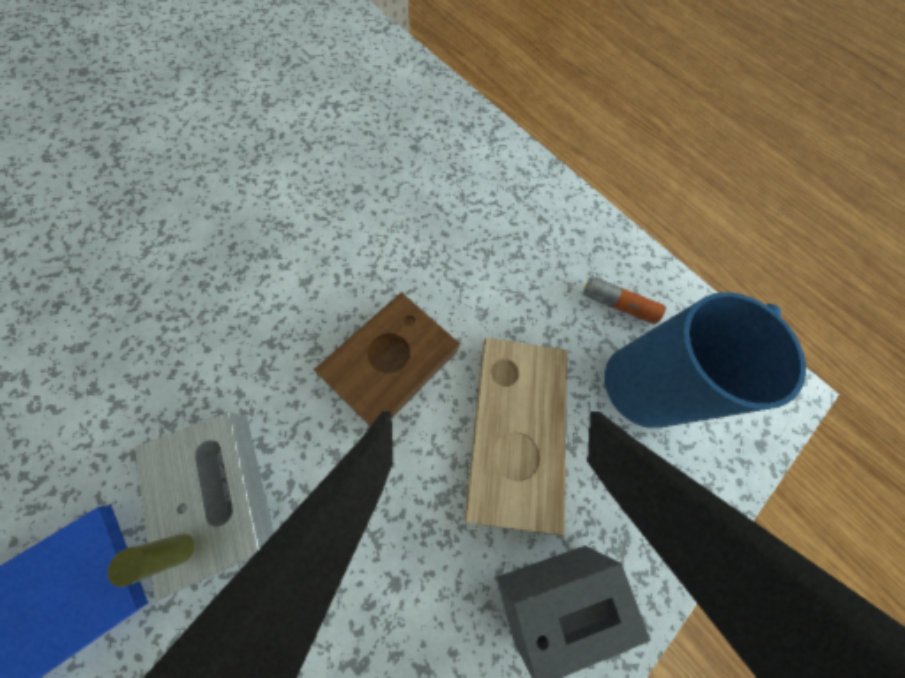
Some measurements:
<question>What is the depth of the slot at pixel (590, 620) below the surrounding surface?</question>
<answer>0.4 inches</answer>
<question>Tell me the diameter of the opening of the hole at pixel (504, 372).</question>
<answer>0.9 inches</answer>
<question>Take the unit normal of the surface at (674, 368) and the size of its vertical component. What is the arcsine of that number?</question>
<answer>0°</answer>
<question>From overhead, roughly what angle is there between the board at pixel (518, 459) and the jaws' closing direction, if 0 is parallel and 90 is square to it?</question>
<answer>82°</answer>
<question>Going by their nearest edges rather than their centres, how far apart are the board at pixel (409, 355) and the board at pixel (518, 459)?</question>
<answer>0.8 inches</answer>
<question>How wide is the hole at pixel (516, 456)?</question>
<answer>1.3 inches</answer>
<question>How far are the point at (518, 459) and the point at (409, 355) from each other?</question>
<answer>4.4 inches</answer>
